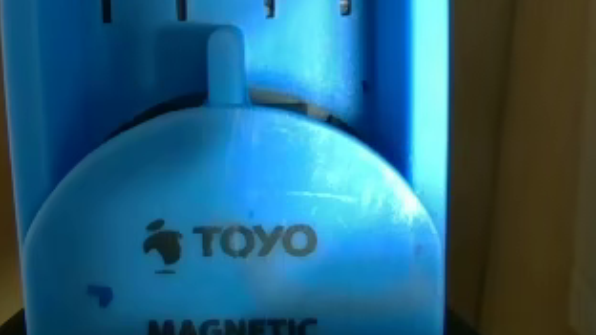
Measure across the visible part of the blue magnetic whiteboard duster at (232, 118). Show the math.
Actual span ~ 5.2 cm
Edge pixels: (10, 118), (446, 118)
Apparent span = 446 - 10 = 436 px
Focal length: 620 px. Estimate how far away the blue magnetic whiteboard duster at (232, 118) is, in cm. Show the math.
Depth = focal length * actual span / apparent span = 620 * 5.2 / 436 = 7.4 cm
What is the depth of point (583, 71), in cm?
15.7
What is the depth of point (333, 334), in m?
0.07
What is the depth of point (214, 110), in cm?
6.9
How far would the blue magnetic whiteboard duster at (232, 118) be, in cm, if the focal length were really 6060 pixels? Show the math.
Depth = focal length * actual span / apparent span = 6060 * 5.2 / 436 = 72.3 cm
